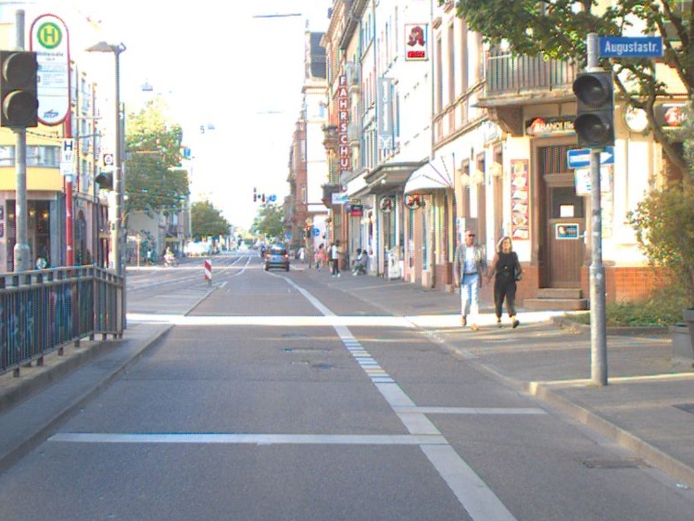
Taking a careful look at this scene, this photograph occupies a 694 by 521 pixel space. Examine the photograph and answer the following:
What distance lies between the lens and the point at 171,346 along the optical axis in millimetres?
22170

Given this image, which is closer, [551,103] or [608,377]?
[608,377]

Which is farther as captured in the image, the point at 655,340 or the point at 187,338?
the point at 187,338

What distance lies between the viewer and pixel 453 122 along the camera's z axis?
4230 cm

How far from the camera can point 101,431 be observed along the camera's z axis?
12.0 m

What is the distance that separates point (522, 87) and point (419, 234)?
2192 cm

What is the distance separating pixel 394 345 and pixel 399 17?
3609 centimetres

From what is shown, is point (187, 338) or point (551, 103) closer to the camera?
point (187, 338)

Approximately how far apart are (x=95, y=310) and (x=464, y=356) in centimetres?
514

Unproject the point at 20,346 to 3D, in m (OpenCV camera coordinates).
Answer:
(-3.07, 0.77, 14.03)

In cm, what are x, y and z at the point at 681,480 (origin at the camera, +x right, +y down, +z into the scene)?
(217, 136, 980)

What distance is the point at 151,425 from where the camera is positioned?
12427 mm

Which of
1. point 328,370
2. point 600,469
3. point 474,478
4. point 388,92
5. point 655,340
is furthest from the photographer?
point 388,92

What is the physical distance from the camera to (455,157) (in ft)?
137

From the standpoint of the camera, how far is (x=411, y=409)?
45.4ft

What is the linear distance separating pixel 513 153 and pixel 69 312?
16.5 m

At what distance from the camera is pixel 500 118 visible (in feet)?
104

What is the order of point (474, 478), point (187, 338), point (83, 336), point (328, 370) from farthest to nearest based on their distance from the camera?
1. point (187, 338)
2. point (83, 336)
3. point (328, 370)
4. point (474, 478)

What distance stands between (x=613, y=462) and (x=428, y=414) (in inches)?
116

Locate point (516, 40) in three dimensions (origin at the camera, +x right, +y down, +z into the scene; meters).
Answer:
(3.16, -3.93, 28.04)

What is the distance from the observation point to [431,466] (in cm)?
1019

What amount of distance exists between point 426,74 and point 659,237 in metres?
30.7

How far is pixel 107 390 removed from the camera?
1530 cm
